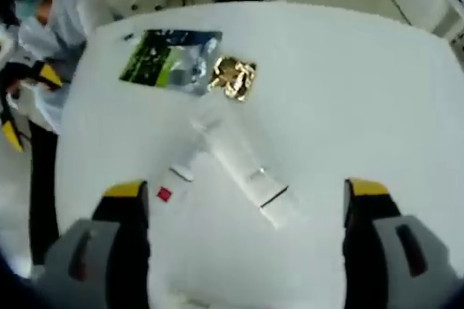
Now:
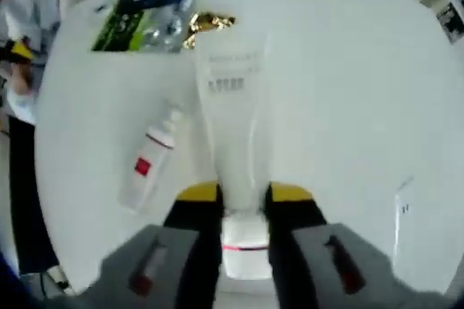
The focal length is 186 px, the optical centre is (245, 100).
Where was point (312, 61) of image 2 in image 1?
[325, 109]
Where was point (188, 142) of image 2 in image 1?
[207, 178]
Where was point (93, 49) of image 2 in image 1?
[120, 77]
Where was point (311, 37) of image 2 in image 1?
[326, 85]
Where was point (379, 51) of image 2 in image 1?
[391, 95]
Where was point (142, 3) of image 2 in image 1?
[169, 39]
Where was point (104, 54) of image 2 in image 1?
[132, 85]
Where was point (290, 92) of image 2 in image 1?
[302, 139]
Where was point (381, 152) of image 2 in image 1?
hidden
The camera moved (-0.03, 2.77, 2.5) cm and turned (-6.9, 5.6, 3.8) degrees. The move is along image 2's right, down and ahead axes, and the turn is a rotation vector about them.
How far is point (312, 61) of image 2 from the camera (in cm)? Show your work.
Match in image 1: (325, 109)
Lens distortion: too large to triangulate
Depth: about 23.0 cm
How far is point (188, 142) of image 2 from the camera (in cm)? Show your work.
Match in image 1: (207, 178)
Lens distortion: too large to triangulate
Depth: about 18.7 cm
